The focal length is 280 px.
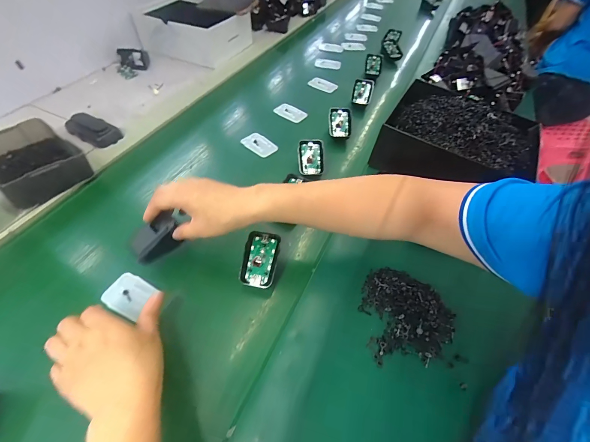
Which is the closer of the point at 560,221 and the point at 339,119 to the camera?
the point at 560,221

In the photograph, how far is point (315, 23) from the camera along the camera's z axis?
38.94 inches

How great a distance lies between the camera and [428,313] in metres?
0.348

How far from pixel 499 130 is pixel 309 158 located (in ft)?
1.063

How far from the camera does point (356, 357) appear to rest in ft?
1.043

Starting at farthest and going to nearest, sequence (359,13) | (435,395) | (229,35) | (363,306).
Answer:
(359,13)
(229,35)
(363,306)
(435,395)

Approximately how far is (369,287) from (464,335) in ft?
0.399

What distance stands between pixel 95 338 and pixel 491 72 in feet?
2.779

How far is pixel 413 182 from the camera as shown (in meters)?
0.307

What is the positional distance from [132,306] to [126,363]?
121mm

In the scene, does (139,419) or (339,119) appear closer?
(139,419)

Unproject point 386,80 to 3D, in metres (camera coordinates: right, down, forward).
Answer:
(0.253, -0.389, 0.780)

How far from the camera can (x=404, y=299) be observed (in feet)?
1.159

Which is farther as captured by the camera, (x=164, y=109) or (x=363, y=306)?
(x=164, y=109)

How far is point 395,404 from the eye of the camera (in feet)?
0.953

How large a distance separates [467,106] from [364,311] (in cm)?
41.7

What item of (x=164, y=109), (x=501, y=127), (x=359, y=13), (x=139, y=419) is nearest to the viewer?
(x=139, y=419)

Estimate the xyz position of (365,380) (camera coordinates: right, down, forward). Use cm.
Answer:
(7.6, 17.2, 30.4)

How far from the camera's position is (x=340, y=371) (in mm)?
309

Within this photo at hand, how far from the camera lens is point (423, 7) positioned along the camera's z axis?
1.140 meters

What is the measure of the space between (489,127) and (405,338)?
1.283 feet

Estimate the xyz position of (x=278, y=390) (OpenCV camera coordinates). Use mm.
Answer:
(-17, 178, 296)

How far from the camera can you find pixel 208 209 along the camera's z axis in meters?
0.300
